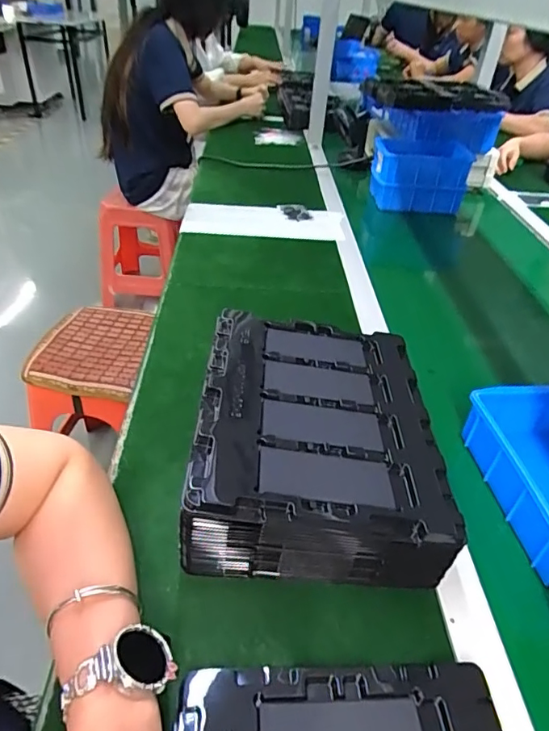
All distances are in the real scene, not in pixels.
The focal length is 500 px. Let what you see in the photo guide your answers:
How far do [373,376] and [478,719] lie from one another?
0.982 ft

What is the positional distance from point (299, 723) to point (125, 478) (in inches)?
10.29

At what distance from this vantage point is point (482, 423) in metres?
0.52

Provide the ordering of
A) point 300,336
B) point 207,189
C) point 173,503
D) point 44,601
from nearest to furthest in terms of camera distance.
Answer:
point 44,601 < point 173,503 < point 300,336 < point 207,189

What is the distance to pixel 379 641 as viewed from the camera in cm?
38.9

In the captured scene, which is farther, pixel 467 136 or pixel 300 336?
pixel 467 136

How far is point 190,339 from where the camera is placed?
677 millimetres

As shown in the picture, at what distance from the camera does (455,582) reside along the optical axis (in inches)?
16.65

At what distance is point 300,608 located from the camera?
40.3 centimetres

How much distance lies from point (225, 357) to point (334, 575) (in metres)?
0.23

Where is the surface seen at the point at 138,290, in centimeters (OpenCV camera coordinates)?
(-53.1, -29.5, 194.2)

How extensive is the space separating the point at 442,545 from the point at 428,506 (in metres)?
0.03

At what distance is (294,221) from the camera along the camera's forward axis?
104.2 cm

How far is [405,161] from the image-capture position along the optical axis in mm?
1090

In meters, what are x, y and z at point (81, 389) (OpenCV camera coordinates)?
(-0.384, 0.048, 0.993)

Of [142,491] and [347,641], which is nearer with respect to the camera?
[347,641]

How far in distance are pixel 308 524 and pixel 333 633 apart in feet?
0.32

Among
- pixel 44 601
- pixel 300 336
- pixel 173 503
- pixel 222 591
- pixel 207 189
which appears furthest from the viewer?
pixel 207 189

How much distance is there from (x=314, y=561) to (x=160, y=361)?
1.126ft

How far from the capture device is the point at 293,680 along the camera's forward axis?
1.162ft

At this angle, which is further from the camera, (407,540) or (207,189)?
(207,189)

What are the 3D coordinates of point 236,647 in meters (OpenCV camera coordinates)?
(-0.028, 0.212, 0.374)

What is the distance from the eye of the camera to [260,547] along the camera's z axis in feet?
1.27
